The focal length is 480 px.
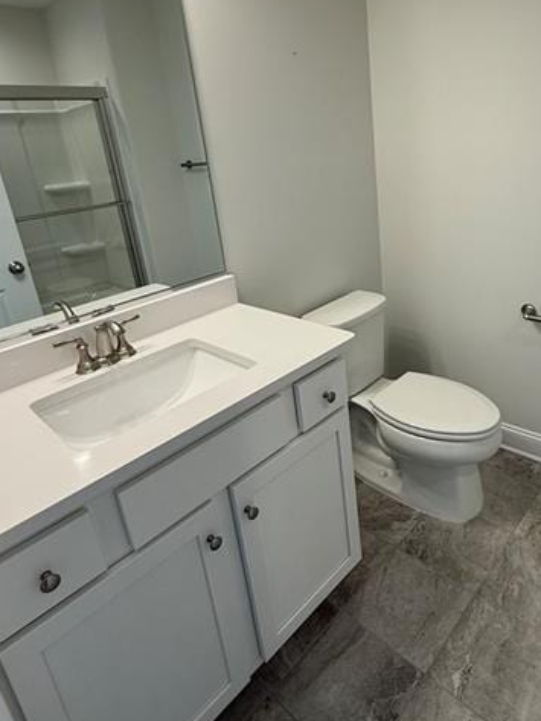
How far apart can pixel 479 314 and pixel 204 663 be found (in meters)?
1.49

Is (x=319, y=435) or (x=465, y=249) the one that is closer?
(x=319, y=435)

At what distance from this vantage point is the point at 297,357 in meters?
1.17

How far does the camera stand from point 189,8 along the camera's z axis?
1.32 metres

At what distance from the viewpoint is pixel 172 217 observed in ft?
4.85

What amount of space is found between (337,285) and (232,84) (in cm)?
86

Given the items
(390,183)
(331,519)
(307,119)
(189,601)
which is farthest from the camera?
(390,183)

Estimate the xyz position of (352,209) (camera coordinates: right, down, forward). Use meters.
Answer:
(0.35, -0.64, 1.95)

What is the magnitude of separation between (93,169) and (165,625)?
108 cm

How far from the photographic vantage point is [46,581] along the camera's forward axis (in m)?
0.85

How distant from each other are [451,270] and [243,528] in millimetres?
1343

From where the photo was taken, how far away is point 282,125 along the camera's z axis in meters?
1.61

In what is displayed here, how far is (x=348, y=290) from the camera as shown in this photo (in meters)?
2.03

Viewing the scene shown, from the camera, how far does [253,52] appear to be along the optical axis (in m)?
1.47

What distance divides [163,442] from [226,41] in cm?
123

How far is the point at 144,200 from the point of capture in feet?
4.64

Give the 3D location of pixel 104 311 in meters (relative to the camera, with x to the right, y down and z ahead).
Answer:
(-0.44, -0.15, 1.39)

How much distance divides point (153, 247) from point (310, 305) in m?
0.68

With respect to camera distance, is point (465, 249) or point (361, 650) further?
point (465, 249)

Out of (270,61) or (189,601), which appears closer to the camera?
(189,601)

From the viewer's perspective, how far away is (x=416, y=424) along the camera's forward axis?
5.16ft

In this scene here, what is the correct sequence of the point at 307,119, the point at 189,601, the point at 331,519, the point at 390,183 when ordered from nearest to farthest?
1. the point at 189,601
2. the point at 331,519
3. the point at 307,119
4. the point at 390,183

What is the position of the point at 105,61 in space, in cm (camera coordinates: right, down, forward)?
(-43, -80, 125)
